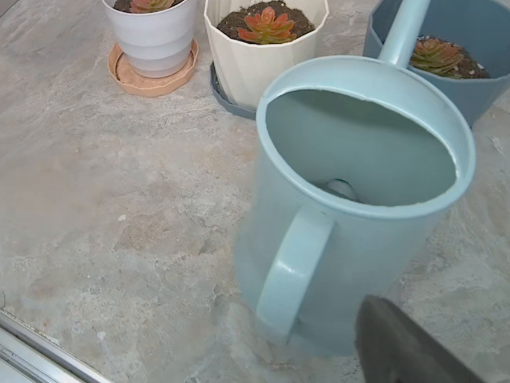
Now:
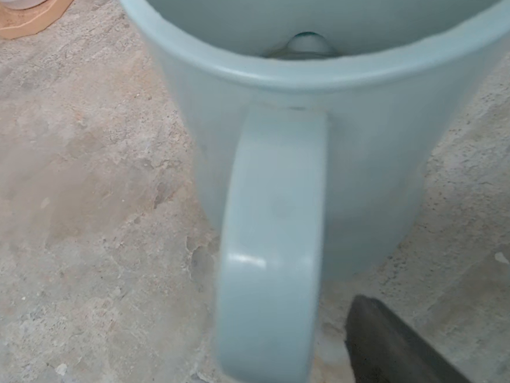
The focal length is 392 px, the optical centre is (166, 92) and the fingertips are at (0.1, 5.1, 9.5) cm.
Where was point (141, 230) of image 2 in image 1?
[184, 266]
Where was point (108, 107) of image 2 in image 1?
[185, 171]
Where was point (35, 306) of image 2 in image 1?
[95, 285]
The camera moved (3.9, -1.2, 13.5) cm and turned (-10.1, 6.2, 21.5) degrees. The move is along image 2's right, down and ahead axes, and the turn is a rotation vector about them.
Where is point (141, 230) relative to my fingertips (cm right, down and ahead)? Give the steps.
Same point in image 1: (184, 266)
Lens distortion: small, but non-square pixels can throw off triangulation
Depth ≈ 29.1 cm
Right of the camera ≈ -1.9 cm
Down from the camera ≈ 9.6 cm
From the fingertips = (right, down, depth) − fingertips = (-1.9, 9.6, 29.1) − (0.1, 5.1, 9.5) = (-2.0, 4.5, 19.6) cm
If I closed now, would that point be between the fingertips? no
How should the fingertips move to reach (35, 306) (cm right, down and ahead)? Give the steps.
Same point in image 1: (95, 285)
Lens distortion: small, but non-square pixels can throw off triangulation
Depth ≈ 29.0 cm
Right of the camera ≈ -9.7 cm
Down from the camera ≈ 14.7 cm
From the fingertips = (right, down, depth) − fingertips = (-9.7, 14.7, 29.0) − (0.1, 5.1, 9.5) = (-9.8, 9.6, 19.5) cm
If I closed now, would that point be between the fingertips? no
